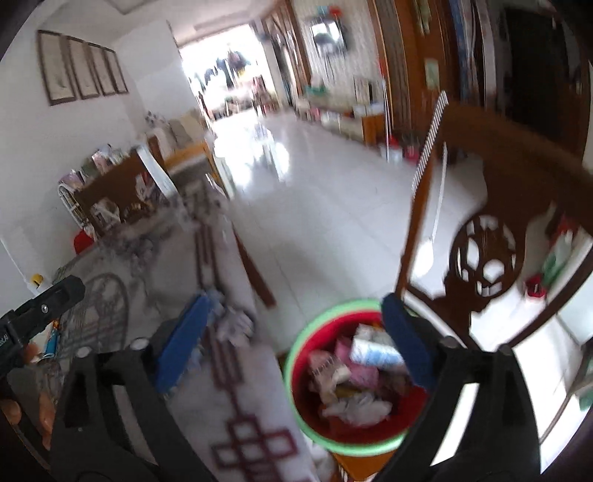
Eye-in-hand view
camera range to the spot at pixel (294, 327): 1.033 metres
distance from the spot at pixel (358, 340) to the spot at pixel (374, 282): 0.861 metres
depth of the spot at pixel (187, 340): 0.085 metres
range offset the spot at pixel (119, 125) behind the spot at pixel (374, 282): 0.576 metres
distance the spot at pixel (119, 125) to the spot at pixel (249, 184): 1.656 metres
nearest pick (the spot at pixel (249, 184), the spot at pixel (288, 326)): the spot at pixel (288, 326)
distance the spot at pixel (294, 327) to the spot at pixel (288, 326): 0.033 metres
